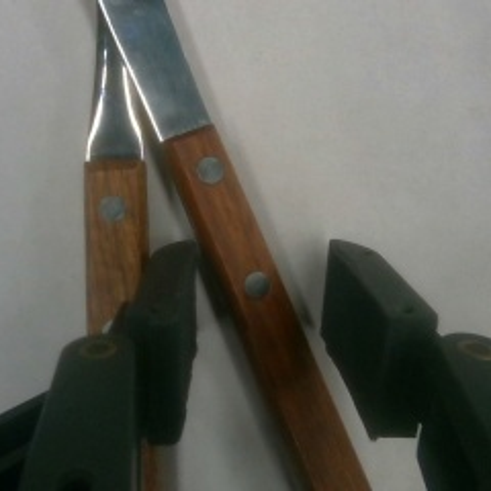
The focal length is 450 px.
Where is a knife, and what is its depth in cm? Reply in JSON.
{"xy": [228, 234], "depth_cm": 9.6}
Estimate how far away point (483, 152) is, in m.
0.112
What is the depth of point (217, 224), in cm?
9.6
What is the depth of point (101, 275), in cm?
9.6
